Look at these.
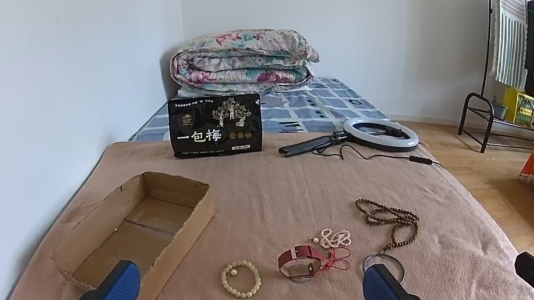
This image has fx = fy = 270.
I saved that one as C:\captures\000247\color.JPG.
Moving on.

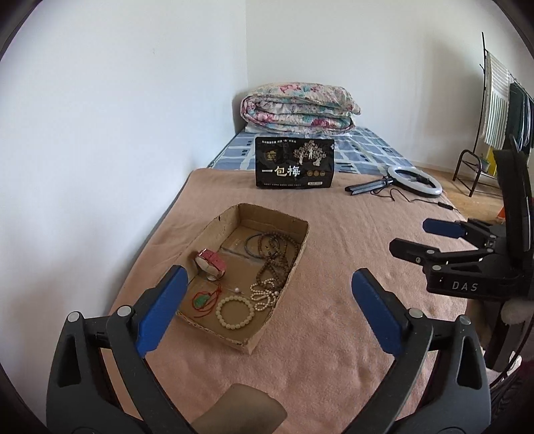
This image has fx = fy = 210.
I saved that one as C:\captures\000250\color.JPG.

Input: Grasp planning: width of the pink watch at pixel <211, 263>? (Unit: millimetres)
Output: Around 59 mm.
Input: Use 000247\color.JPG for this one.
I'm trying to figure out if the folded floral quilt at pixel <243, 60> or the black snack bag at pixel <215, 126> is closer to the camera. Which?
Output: The black snack bag.
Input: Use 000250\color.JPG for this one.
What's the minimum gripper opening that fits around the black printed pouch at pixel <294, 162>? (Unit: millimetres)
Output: Around 151 mm.
